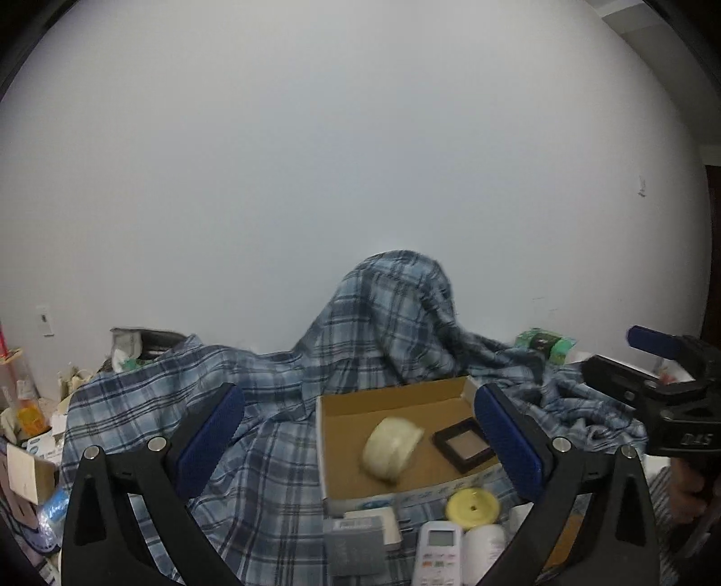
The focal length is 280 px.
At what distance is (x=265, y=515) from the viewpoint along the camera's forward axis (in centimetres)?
21.4

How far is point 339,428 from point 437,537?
21.6 cm

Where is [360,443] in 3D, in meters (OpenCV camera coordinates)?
(0.000, 0.185, 0.339)

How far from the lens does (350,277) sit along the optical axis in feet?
1.241

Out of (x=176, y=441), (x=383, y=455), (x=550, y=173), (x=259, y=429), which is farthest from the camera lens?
(x=550, y=173)

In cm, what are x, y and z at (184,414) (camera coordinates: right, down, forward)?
(-24.1, 15.0, 30.2)

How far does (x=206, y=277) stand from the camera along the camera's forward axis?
46.9 centimetres

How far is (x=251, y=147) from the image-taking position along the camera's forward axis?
423mm

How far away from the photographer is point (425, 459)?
0.305m

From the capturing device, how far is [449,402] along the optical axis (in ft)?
1.358

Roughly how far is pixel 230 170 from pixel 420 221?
0.377 metres

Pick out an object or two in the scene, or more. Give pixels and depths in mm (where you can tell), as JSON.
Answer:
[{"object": "yellow disc", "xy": [472, 507], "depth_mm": 216}, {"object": "open cardboard box", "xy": [397, 397], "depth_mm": 402}, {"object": "white remote", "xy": [440, 557]}, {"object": "blue plaid cloth", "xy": [271, 451], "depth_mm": 295}]

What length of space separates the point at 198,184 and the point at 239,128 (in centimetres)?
13.1

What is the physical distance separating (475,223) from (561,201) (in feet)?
1.001

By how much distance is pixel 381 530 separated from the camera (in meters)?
0.160

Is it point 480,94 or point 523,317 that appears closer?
point 480,94

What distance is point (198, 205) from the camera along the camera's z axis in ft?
1.419

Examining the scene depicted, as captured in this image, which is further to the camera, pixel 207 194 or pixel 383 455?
pixel 207 194
